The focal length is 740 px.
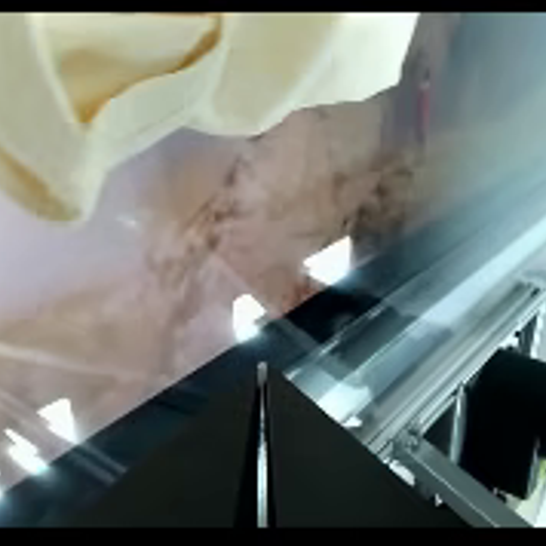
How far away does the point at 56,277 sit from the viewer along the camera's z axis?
299 mm

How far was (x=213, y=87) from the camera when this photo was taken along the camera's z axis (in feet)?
0.90

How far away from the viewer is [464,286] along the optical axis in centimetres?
68.7

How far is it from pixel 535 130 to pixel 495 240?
0.12m

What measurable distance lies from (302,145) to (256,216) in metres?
0.05

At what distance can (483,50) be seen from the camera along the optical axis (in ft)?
1.88

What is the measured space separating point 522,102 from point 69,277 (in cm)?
52.6

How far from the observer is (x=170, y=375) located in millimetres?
381

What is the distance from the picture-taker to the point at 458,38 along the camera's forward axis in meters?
0.53

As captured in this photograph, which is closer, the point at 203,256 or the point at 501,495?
the point at 203,256

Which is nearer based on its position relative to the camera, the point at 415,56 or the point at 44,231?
the point at 44,231

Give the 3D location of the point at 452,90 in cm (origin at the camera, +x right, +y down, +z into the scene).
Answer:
(13.3, -13.6, 55.3)

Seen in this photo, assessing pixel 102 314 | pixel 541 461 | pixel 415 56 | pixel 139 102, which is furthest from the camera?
pixel 541 461

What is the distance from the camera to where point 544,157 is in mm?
807

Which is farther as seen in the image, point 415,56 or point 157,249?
point 415,56

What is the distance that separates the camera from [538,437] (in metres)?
0.69

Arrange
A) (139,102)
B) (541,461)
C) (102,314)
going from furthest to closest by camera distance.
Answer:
(541,461), (102,314), (139,102)

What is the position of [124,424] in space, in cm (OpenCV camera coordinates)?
(-7.4, 7.5, 36.3)

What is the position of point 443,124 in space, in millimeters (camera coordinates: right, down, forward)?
(129, -113, 561)

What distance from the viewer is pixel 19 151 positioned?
0.706ft

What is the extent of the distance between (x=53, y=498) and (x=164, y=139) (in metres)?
0.17

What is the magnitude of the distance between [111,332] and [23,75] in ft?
0.53

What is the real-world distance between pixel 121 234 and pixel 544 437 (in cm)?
52.4
